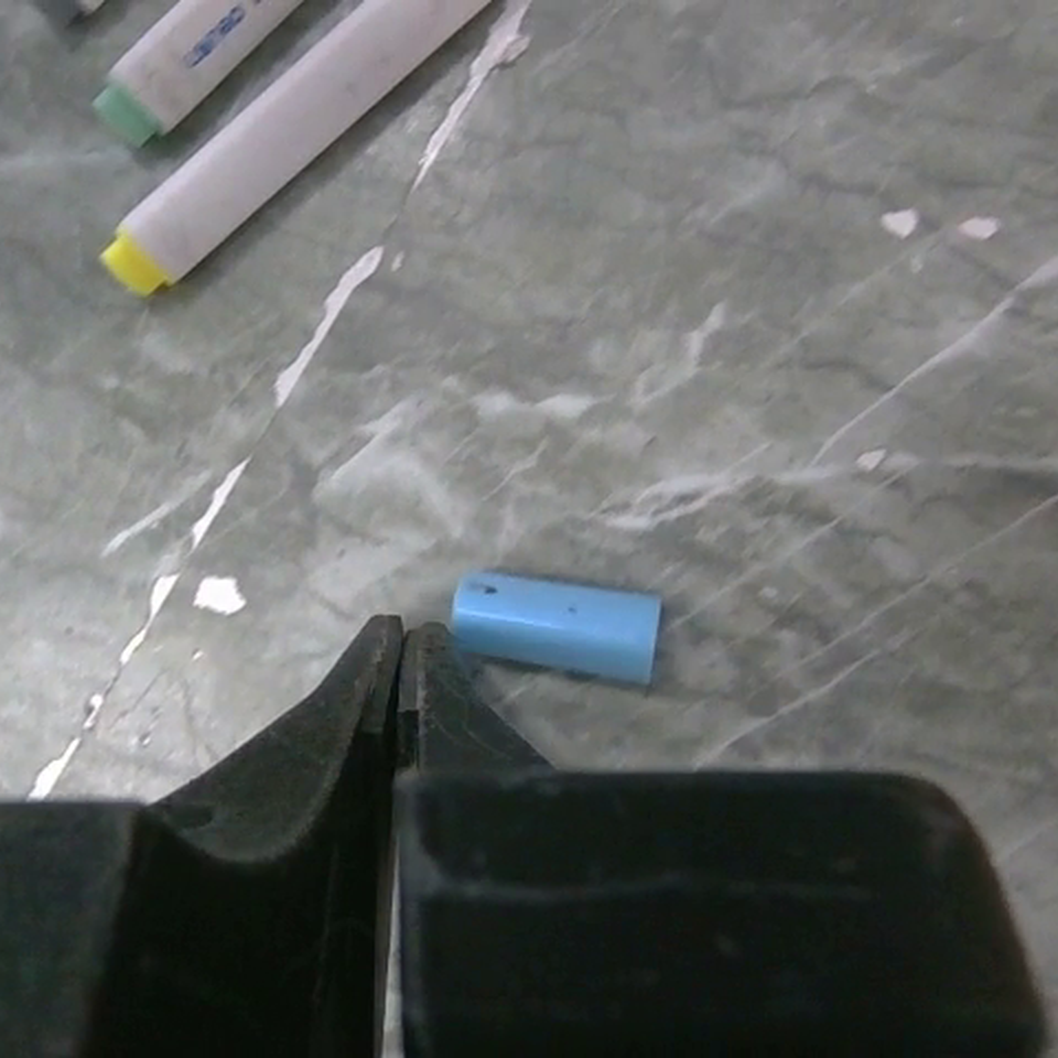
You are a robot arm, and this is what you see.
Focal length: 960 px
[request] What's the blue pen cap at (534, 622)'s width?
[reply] ~1.2 cm.
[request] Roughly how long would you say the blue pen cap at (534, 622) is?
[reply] ~3.0 cm.
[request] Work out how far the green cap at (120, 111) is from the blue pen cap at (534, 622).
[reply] ~10.9 cm.
